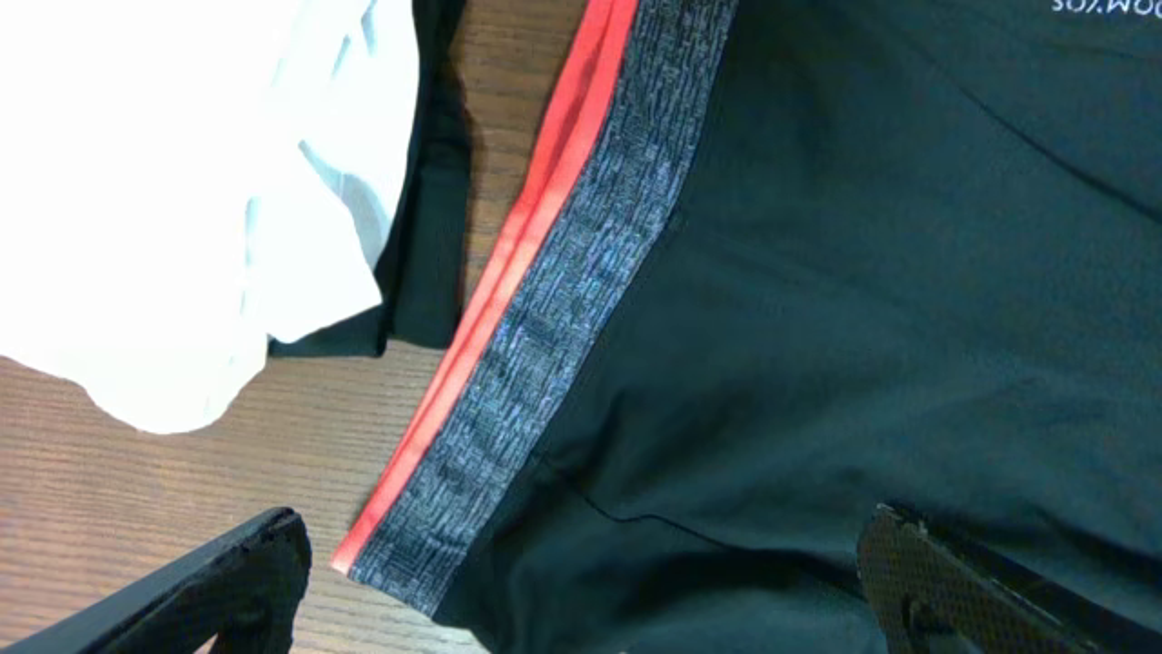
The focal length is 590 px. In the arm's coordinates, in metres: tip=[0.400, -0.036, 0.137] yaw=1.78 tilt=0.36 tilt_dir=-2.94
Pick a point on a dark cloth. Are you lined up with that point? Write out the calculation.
Dark cloth: pixel (422, 262)
Spot straight below the gripper: (584, 376)
Gap right in the picture ~ -0.059 m
Gap up in the picture ~ 0.045 m
Picture right, in the arm's axes = (cos(yaw), sin(yaw)) = (cos(1.78), sin(1.78)) = (-0.208, 0.978)
Picture up, in the arm's axes = (-sin(yaw), cos(yaw)) = (-0.978, -0.208)
Move = gap right * picture right + gap up * picture up = -0.059 * (-0.208, 0.978) + 0.045 * (-0.978, -0.208) = (-0.032, -0.067) m
Goal = tip + move = (0.400, -0.036) + (-0.032, -0.067) = (0.368, -0.103) m
Length of the move = sqrt((-0.032)**2 + (-0.067)**2) = 0.074 m
Lined up (within 0.02 m)? 0.074 >= 0.02, so no
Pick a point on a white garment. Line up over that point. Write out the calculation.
White garment: pixel (184, 251)
Spot straight below the gripper: (584, 376)
Gap right in the picture ~ -0.115 m
Gap up in the picture ~ 0.048 m
Picture right, in the arm's axes = (cos(yaw), sin(yaw)) = (cos(1.78), sin(1.78)) = (-0.208, 0.978)
Picture up, in the arm's axes = (-sin(yaw), cos(yaw)) = (-0.978, -0.208)
Move = gap right * picture right + gap up * picture up = -0.115 * (-0.208, 0.978) + 0.048 * (-0.978, -0.208) = (-0.023, -0.122) m
Goal = tip + move = (0.400, -0.036) + (-0.023, -0.122) = (0.377, -0.158) m
Length of the move = sqrt((-0.023)**2 + (-0.122)**2) = 0.124 m
Lined up to begin with (within 0.02 m)? 0.124 >= 0.02, so no
